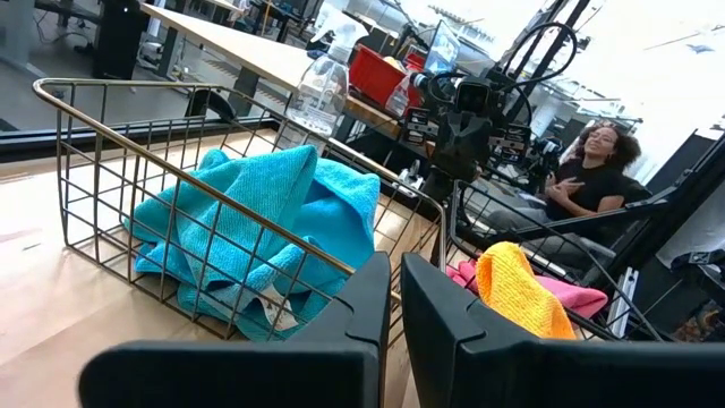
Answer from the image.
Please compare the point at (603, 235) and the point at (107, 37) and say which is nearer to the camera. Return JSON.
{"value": "point at (603, 235)"}
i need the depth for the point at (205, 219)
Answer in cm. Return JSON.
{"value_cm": 27.8}
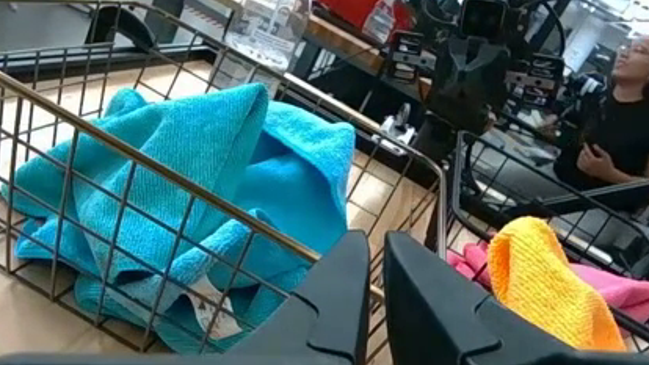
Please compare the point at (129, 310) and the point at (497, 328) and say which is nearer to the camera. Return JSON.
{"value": "point at (497, 328)"}
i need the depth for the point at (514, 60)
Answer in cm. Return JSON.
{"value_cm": 55.1}
